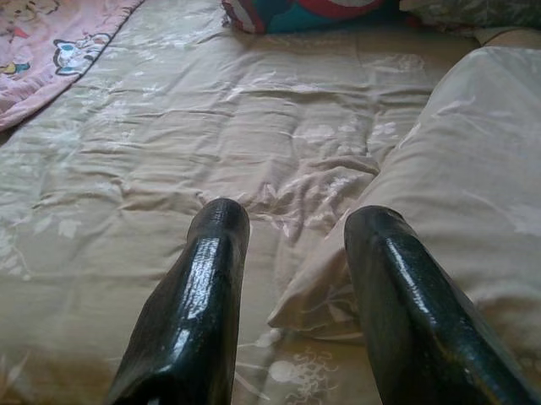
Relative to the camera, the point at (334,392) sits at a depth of 347 millimetres.
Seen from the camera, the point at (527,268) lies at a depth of 298 millimetres.
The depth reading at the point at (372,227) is 85 millimetres.
